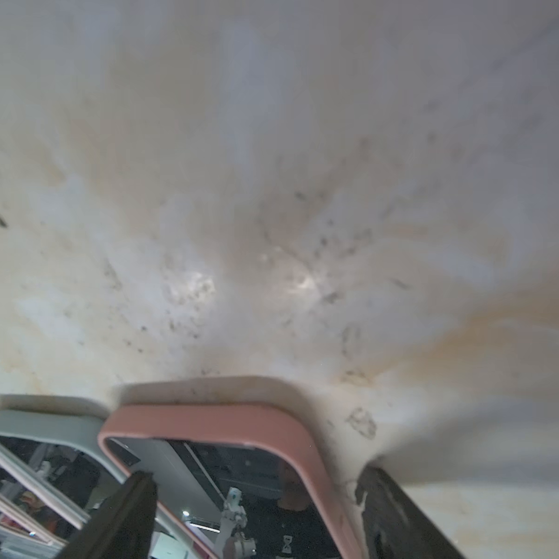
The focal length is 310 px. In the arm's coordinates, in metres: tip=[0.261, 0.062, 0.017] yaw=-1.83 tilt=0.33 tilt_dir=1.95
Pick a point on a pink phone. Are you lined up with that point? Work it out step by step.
Pink phone: pixel (205, 420)
Going straight down, the gripper lands at: (261, 473)
Error right in the image ≈ -0.018 m
Error up in the image ≈ 0.016 m
Image right, in the arm's axes = (cos(yaw), sin(yaw)) = (cos(-1.83), sin(-1.83)) = (-0.256, -0.967)
Image up, in the arm's axes = (-sin(yaw), cos(yaw)) = (0.967, -0.256)
Move = error right × image right + error up × image up = -0.018 × (-0.256, -0.967) + 0.016 × (0.967, -0.256) = (0.020, 0.013) m
Goal = tip + move = (0.261, 0.062) + (0.020, 0.013) = (0.281, 0.075) m
Length of the move = √(0.020² + 0.013²) = 0.024 m
Lined up (within 0.02 m)? 0.024 ≥ 0.02, so no
